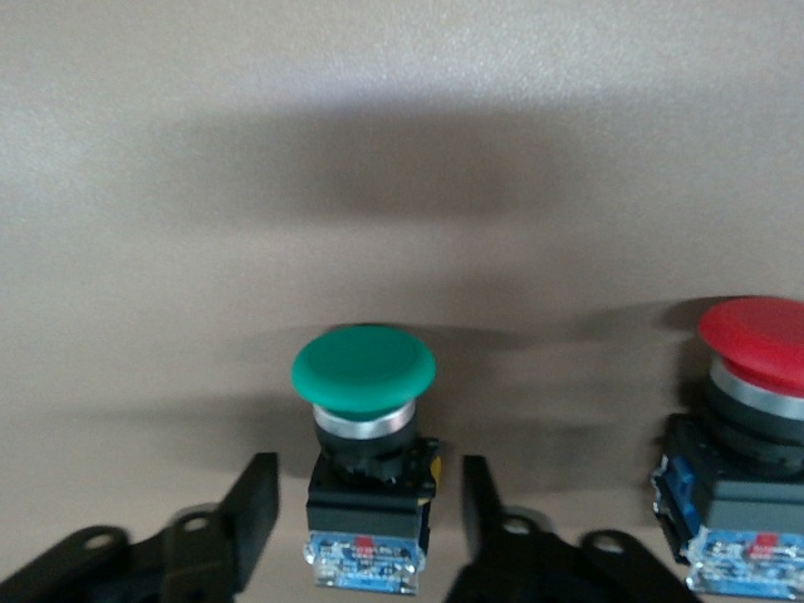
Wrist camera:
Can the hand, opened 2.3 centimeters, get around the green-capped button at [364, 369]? no
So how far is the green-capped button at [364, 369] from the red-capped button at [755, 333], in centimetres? ~9.7 centimeters
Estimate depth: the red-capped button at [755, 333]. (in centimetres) ~11.7 centimeters
